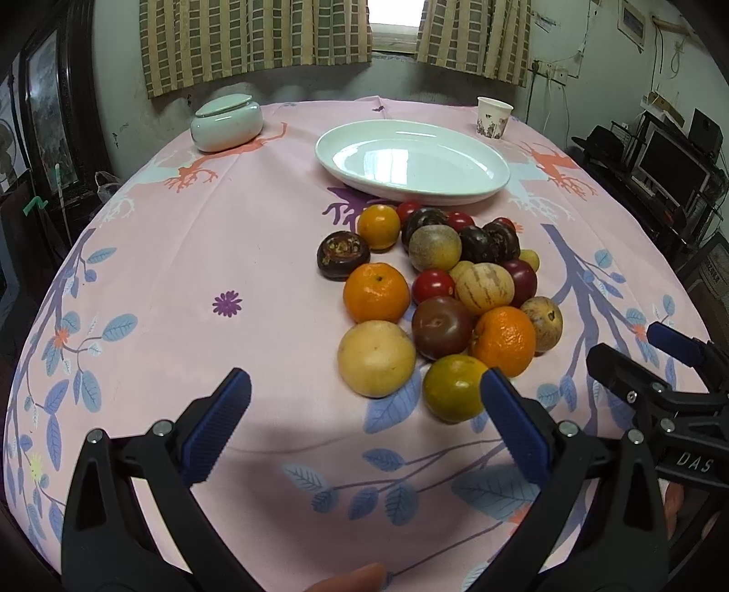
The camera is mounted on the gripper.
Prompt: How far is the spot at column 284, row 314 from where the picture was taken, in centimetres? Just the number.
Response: 20.0

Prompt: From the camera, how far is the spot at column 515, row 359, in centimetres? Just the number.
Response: 14.5

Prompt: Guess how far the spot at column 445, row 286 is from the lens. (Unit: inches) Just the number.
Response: 7.5

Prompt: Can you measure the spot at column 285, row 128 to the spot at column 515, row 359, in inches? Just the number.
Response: 19.9

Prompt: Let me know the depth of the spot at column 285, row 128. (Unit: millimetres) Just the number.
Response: 440

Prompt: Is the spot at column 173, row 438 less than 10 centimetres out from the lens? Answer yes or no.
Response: Yes.

